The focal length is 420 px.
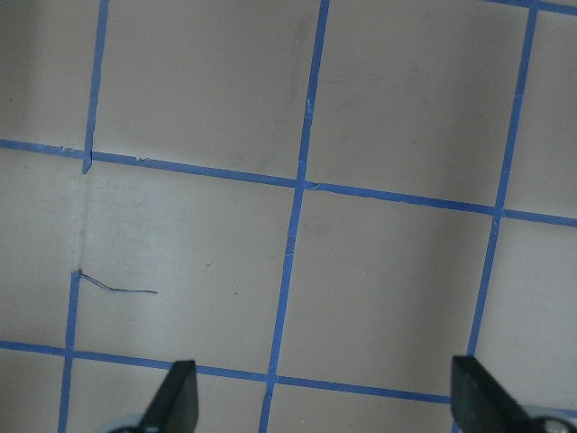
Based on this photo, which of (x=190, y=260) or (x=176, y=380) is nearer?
(x=176, y=380)

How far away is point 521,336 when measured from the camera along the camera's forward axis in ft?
1.691

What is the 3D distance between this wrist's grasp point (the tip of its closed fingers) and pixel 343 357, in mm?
375

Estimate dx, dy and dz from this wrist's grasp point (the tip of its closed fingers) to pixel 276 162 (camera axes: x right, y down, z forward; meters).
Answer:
(-0.028, -0.120, 0.326)

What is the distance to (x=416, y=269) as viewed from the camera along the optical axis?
1.651 feet

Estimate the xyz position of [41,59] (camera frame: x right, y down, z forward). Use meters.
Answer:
(-0.280, -0.177, 0.469)

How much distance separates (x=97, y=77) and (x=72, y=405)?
39.5cm

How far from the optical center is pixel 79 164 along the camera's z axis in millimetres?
482

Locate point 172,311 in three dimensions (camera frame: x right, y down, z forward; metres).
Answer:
(-0.141, 0.114, 0.503)

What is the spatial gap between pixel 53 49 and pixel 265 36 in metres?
0.238

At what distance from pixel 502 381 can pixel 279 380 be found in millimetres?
277

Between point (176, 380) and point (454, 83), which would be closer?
point (176, 380)

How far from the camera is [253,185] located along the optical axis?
489 millimetres

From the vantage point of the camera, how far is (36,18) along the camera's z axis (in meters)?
0.464

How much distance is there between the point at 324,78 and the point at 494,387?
412 millimetres

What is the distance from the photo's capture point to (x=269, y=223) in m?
0.494

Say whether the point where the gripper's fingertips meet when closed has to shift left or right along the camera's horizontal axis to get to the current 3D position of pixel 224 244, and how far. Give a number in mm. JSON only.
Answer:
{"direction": "left", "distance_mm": 90}

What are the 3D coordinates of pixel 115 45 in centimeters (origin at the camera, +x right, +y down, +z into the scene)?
(-19.5, -19.2, 46.9)

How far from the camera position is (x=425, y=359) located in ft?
1.692

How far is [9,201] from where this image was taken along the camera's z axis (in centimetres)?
48.5

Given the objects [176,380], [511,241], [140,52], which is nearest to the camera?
[176,380]

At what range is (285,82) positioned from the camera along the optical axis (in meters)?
0.477

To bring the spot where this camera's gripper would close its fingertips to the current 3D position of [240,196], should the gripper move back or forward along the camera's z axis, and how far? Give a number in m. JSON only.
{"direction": "forward", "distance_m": 0.330}

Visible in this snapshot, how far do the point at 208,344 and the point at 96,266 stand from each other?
16.2 centimetres

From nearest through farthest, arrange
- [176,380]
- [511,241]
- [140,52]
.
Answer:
[176,380] → [140,52] → [511,241]
